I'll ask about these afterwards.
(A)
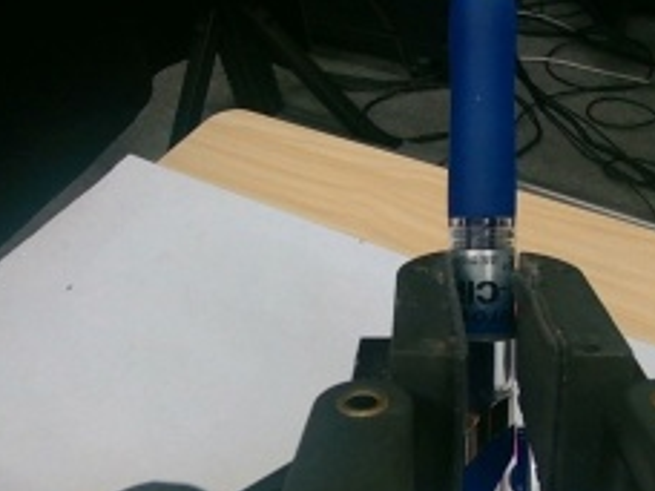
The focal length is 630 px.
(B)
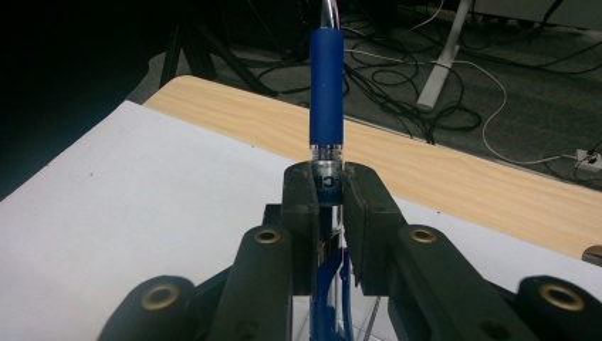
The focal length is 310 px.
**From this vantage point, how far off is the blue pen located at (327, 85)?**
8.4 centimeters

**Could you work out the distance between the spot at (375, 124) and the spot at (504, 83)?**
64.0 centimeters

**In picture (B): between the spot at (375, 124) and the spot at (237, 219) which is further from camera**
The spot at (375, 124)

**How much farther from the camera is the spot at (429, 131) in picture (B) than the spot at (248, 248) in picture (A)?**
81.7 centimeters

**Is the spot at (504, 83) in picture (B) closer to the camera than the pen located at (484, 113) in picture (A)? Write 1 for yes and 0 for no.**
0

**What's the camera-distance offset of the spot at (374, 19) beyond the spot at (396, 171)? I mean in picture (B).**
112.1 centimeters

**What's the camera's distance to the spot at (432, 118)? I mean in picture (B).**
125.0 centimeters

